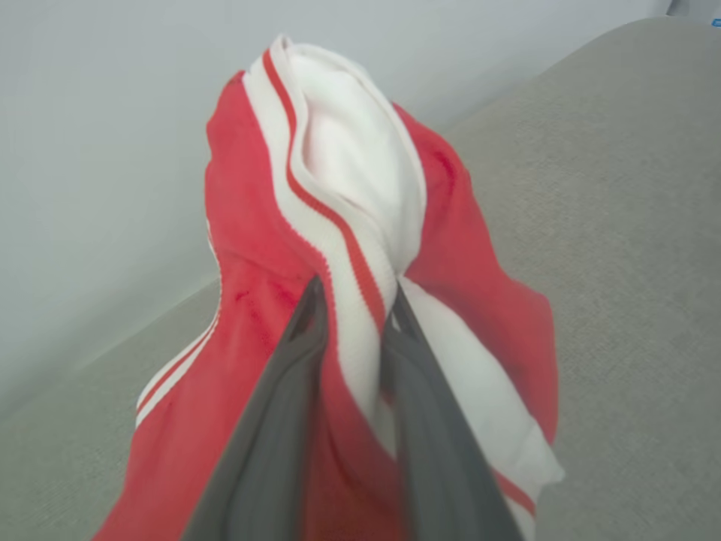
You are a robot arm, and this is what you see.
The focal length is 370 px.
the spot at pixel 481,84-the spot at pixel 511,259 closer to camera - The spot at pixel 511,259.
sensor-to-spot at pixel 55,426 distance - 0.289m.
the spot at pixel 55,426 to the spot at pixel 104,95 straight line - 0.285m.
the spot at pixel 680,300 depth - 0.267m.
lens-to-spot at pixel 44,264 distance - 0.412m.
